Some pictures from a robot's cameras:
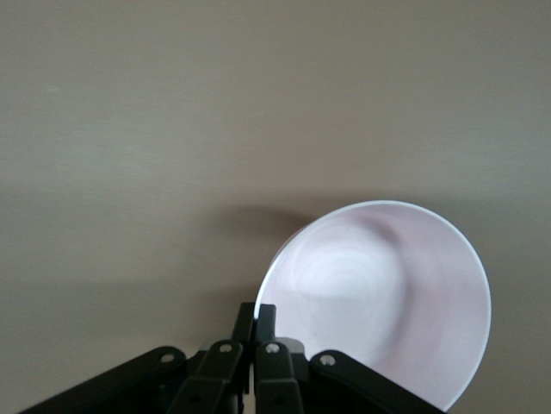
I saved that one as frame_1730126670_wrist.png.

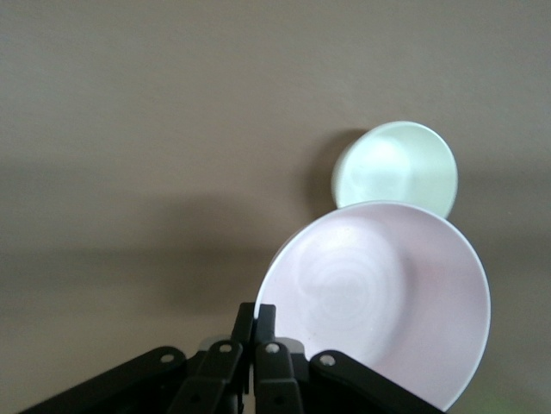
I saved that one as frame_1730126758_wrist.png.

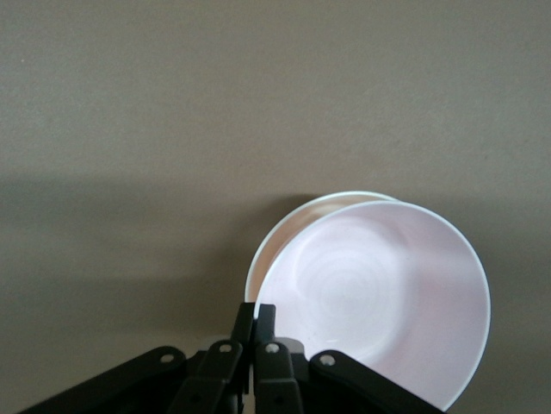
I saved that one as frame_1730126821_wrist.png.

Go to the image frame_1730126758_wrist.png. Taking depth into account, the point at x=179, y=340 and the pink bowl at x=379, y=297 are twenty-three centimetres apart.
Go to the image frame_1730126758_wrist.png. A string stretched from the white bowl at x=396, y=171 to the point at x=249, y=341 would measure twenty-six centimetres.
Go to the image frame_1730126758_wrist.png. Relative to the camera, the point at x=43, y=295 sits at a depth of thirty-one centimetres.
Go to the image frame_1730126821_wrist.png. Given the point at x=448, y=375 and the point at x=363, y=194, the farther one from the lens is the point at x=363, y=194.
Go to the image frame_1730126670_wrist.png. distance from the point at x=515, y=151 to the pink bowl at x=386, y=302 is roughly fifteen centimetres
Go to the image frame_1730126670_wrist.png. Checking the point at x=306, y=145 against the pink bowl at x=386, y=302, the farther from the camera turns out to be the point at x=306, y=145.
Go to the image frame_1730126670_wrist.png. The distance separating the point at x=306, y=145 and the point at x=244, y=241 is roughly eight centimetres.
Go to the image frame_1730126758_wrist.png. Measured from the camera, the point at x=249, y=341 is thirteen centimetres away.
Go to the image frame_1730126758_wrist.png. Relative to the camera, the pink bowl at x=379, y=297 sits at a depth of twenty centimetres.
